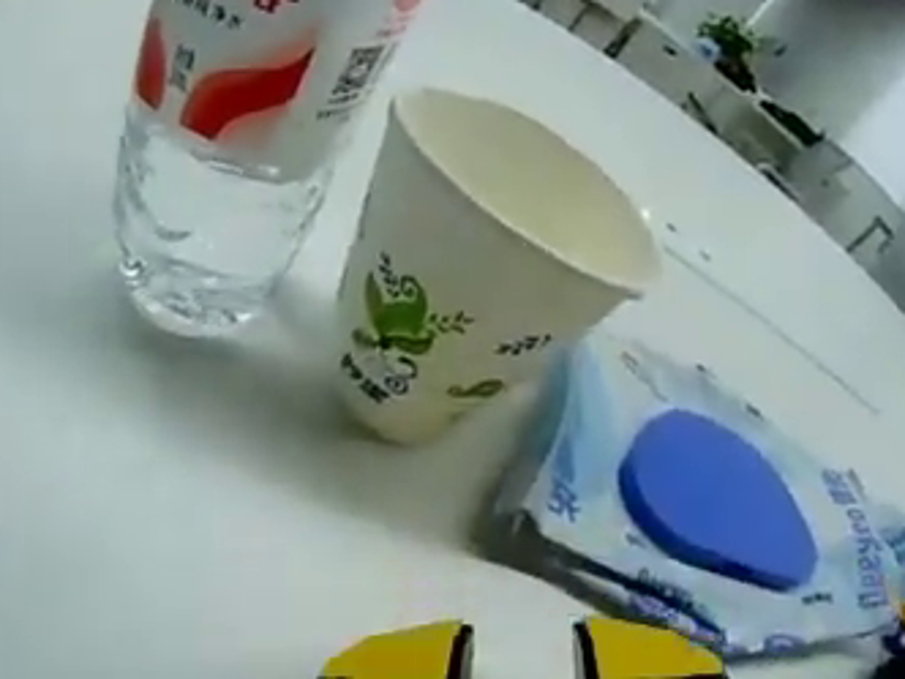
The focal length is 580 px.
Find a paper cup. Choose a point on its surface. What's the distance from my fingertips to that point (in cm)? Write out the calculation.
Where the fingertips would meet: at (514, 598), depth ≈ 12.4 cm
Paper cup: at (494, 249), depth ≈ 11.0 cm
Ahead = object depth - fingertip depth = 11.0 - 12.4 = -1.4 cm
Right of the fingertips ≈ -0.3 cm
Down from the fingertips ≈ -7.5 cm
Distance = sqrt(ahead^2 + right^2 + down^2) = sqrt((-1.4)^2 + (-0.3)^2 + (-7.5)^2) = 7.6 cm
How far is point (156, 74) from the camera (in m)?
0.089
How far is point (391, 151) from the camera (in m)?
0.114
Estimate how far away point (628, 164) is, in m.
0.458
